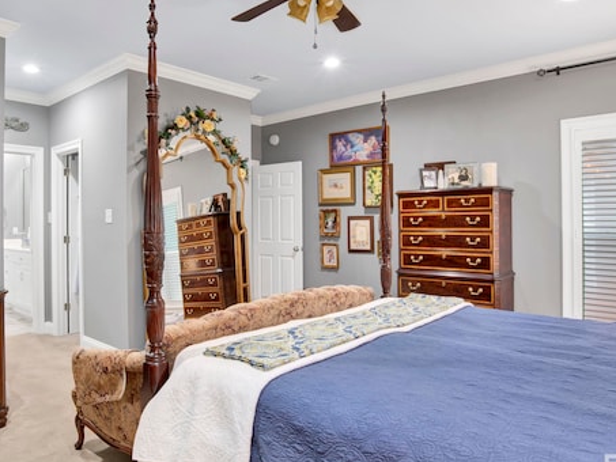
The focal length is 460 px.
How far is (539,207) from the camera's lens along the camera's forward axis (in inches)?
170

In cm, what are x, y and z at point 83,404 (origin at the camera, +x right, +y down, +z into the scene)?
(-119, 92, 235)

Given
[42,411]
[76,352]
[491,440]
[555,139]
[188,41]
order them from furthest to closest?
[555,139] > [188,41] > [42,411] > [76,352] > [491,440]

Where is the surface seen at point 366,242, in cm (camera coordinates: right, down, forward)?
(64, 13, 535)

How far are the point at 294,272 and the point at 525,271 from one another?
2469mm

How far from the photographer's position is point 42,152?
480 cm

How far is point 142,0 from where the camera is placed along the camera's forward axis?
284 centimetres

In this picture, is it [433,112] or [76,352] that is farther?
[433,112]

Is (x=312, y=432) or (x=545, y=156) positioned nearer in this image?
(x=312, y=432)

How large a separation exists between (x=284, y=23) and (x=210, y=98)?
155cm

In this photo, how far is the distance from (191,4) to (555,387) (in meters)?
2.89

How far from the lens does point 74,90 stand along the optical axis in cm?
439

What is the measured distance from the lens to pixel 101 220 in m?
4.16

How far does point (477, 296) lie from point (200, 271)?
256cm

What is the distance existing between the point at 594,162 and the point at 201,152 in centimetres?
344

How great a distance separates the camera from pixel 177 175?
4331mm

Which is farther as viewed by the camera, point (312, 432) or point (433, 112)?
point (433, 112)

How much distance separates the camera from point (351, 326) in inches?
88.4

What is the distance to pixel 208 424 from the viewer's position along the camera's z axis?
1.65 metres

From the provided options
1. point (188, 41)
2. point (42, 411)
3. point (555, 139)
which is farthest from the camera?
point (555, 139)

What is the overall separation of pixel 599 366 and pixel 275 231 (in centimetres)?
420

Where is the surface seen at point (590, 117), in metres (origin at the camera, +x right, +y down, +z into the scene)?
(2.31, -0.94, 4.06)

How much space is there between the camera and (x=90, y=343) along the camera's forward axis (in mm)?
4302
